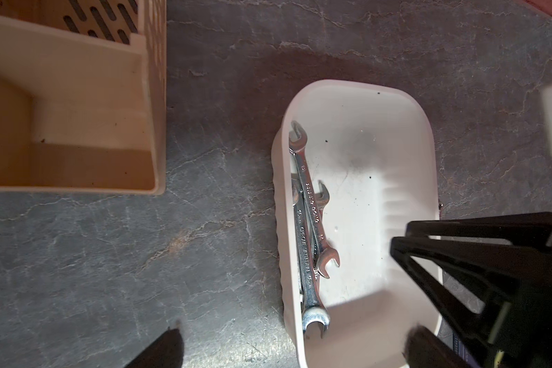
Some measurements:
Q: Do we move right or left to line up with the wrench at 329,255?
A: right
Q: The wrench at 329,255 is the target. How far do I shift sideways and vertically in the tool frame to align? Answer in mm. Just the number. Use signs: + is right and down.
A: (36, 68)
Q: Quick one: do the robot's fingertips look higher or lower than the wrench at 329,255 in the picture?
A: lower
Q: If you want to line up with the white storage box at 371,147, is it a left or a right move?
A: right
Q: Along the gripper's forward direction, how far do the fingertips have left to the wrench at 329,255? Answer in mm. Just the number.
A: 139
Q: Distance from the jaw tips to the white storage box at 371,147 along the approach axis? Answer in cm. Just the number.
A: 22.3
